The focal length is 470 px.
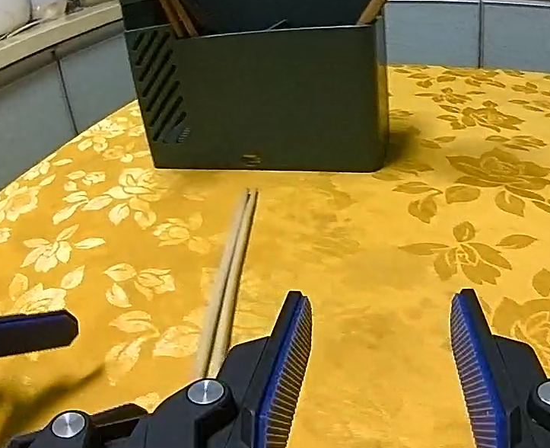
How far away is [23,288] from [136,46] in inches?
8.23

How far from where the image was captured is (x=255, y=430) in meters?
0.078

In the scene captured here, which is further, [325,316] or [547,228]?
[547,228]

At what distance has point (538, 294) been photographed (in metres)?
0.215

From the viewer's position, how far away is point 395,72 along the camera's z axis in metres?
0.573

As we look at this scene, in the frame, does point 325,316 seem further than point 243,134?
No

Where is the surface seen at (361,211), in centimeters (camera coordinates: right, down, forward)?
(5.8, -0.8, 31.2)

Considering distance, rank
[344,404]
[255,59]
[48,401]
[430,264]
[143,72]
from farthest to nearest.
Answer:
[143,72] > [255,59] > [430,264] > [48,401] > [344,404]

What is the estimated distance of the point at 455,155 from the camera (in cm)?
35.8

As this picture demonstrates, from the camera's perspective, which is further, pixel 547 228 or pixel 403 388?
pixel 547 228

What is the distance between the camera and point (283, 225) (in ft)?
1.029

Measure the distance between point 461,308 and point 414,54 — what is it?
1030 mm

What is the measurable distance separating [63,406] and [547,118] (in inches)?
18.13

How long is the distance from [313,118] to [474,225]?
143 mm

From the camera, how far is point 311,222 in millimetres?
310

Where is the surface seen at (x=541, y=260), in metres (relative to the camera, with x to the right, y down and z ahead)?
(0.149, 0.023, 0.236)

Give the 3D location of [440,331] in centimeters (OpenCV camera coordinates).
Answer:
(7.7, 5.3, 21.1)

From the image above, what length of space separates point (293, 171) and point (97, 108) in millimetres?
809

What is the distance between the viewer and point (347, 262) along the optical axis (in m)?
0.269

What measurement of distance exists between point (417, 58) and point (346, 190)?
2.661ft

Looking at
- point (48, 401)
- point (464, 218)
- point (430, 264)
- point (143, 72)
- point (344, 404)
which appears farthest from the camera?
point (143, 72)

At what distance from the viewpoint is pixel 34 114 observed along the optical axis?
858 millimetres

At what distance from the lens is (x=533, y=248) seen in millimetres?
247
